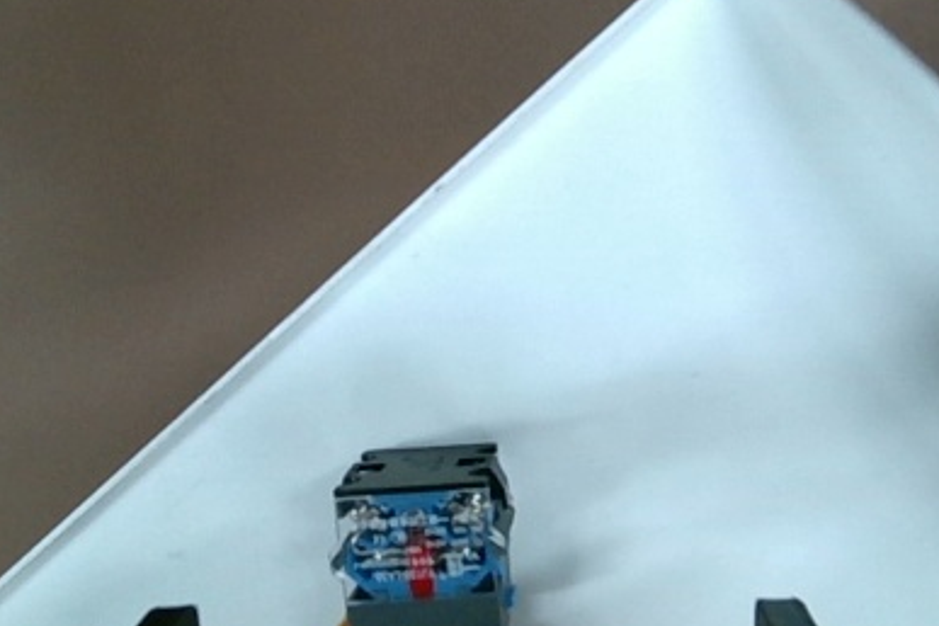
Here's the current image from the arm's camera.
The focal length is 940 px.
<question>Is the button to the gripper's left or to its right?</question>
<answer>Left.</answer>
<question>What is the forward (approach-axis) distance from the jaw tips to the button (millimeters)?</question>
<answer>42 mm.</answer>
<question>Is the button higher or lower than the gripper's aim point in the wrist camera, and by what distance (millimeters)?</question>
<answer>Down: 22 mm.</answer>
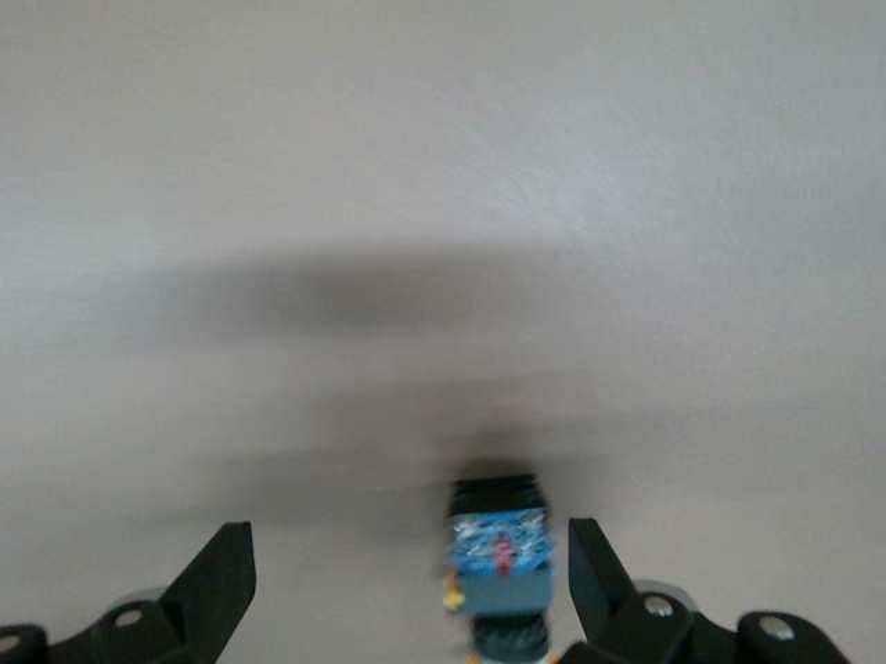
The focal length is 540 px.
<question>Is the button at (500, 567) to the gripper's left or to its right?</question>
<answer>Right.</answer>
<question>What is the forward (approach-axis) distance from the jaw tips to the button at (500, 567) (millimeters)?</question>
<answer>18 mm.</answer>
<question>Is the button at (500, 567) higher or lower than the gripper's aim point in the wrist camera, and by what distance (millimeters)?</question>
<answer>Down: 23 mm.</answer>
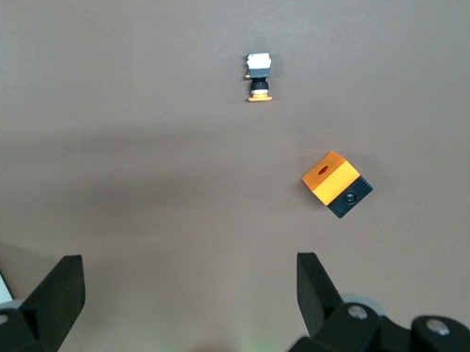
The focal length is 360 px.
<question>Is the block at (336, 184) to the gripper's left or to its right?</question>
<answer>Right.</answer>
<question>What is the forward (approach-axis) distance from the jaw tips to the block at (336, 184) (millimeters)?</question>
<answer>388 mm.</answer>
